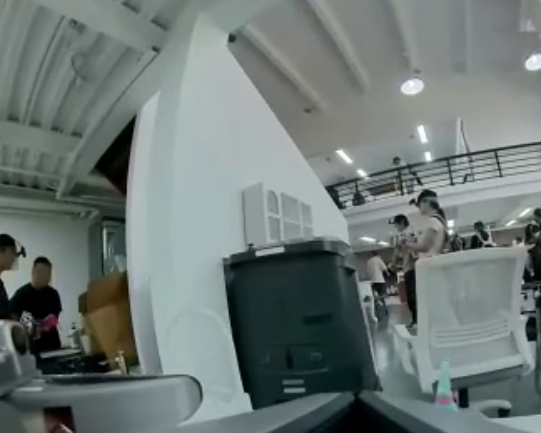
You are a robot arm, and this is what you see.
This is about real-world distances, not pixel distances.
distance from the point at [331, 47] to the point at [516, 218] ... 5.72 m
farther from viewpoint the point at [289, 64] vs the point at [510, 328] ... the point at [289, 64]
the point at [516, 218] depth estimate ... 4.09 m
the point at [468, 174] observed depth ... 4.49 m
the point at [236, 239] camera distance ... 2.35 m
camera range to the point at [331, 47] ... 4.85 m
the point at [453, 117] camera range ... 4.70 m
